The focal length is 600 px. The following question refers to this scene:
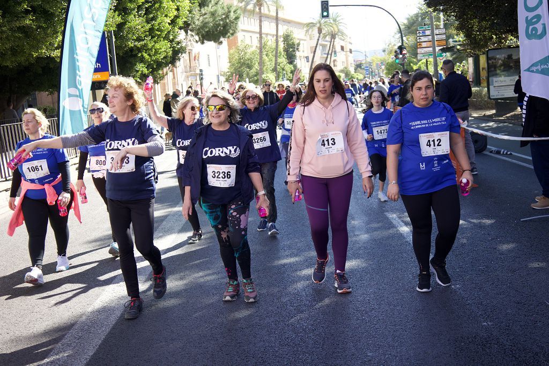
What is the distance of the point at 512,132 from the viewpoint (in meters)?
17.9

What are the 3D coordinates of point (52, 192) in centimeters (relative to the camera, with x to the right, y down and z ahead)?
(-235, 10, 630)

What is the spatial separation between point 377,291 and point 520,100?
250 inches

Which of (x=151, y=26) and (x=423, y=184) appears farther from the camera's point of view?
(x=151, y=26)

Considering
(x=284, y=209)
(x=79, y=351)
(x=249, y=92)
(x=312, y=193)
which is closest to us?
(x=79, y=351)

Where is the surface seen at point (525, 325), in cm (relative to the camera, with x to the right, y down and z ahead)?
(174, 99, 411)

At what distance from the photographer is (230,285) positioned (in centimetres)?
518

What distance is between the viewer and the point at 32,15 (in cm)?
1524

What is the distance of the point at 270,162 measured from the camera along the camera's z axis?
7426 millimetres

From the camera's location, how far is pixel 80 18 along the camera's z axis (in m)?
7.05

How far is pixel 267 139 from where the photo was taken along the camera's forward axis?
731 centimetres

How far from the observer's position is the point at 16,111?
25703 mm

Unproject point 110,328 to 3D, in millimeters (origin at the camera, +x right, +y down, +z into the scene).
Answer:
(-1286, 1141, 4672)

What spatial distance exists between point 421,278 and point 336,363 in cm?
152

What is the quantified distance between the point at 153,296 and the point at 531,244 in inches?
151

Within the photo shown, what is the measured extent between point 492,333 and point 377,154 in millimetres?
5248

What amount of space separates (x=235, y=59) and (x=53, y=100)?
40.2 meters

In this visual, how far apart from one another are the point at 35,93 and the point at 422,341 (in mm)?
33049

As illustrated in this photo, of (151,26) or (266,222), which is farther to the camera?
(151,26)

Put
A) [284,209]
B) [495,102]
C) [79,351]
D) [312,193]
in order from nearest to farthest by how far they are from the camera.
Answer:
[79,351]
[312,193]
[284,209]
[495,102]

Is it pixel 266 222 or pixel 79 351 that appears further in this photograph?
pixel 266 222

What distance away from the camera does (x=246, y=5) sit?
5891 centimetres

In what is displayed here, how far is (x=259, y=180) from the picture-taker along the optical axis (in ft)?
16.5
